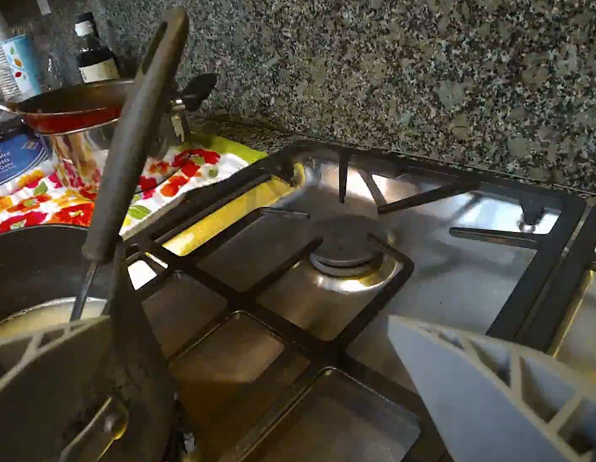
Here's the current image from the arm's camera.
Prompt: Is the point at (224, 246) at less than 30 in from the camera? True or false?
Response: True.

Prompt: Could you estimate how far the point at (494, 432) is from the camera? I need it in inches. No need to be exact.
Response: About 3 in.

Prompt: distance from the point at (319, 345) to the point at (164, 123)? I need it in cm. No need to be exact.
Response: About 36 cm.

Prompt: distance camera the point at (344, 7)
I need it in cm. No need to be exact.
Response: About 44 cm.

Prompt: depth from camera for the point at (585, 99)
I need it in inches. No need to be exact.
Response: About 13 in.

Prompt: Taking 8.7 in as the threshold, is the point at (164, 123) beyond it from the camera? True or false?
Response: True.

